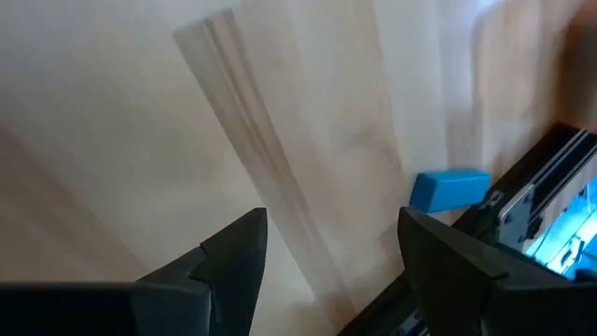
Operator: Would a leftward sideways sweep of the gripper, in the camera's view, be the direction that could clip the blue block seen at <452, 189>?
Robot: No
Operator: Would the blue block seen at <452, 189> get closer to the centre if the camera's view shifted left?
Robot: No
